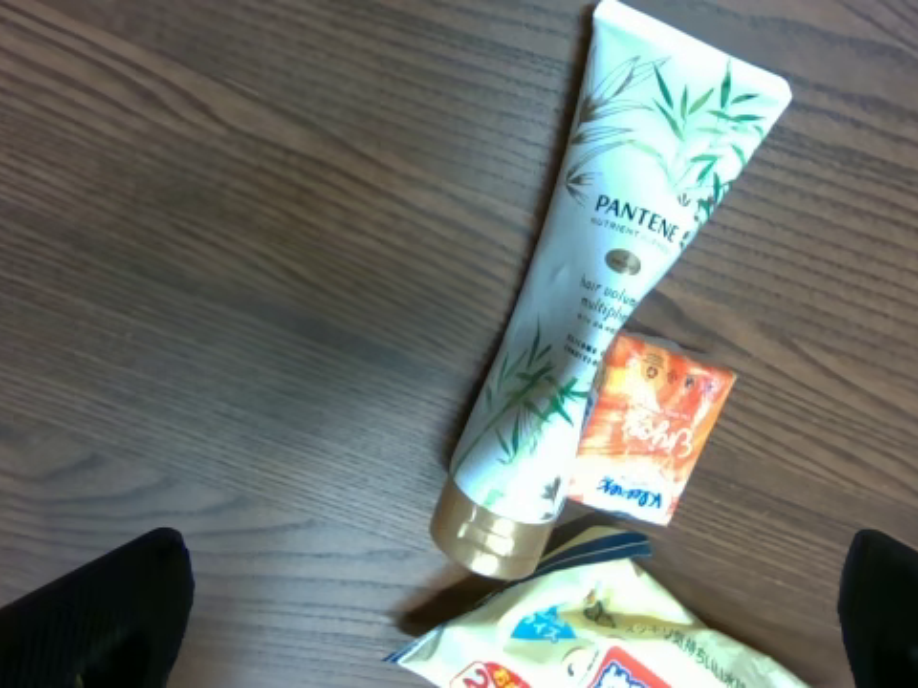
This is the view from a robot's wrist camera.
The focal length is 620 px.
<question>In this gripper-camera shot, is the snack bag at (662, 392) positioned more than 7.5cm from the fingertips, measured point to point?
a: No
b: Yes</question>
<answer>b</answer>
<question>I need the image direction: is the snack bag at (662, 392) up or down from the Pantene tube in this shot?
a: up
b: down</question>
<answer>b</answer>
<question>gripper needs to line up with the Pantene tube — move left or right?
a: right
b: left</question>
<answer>a</answer>
